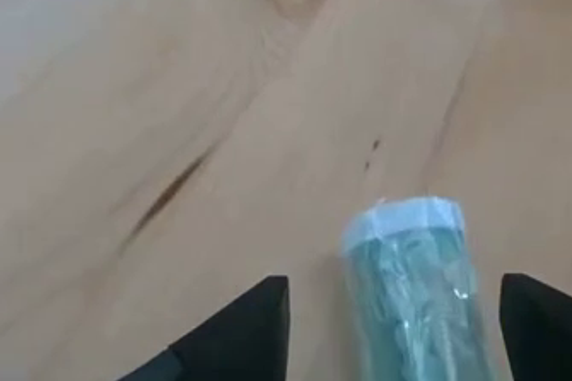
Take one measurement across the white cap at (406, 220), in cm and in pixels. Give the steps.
Actual size ≈ 2.7 cm
Opposite edges: (343, 233), (459, 210)
Size in the image = sqrt((459 - 343)^2 + (233 - 210)^2) = 118 px
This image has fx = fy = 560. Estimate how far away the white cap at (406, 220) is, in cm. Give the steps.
Distance = focal length * actual size / size in the image = 560 * 2.7 / 118 = 12.8 cm
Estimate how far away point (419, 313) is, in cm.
11.3
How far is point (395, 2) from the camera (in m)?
0.181
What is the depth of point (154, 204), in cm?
12.9
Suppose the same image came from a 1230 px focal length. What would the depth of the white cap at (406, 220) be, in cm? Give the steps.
Distance = focal length * actual size / size in the image = 1230 * 2.7 / 118 = 28.1 cm
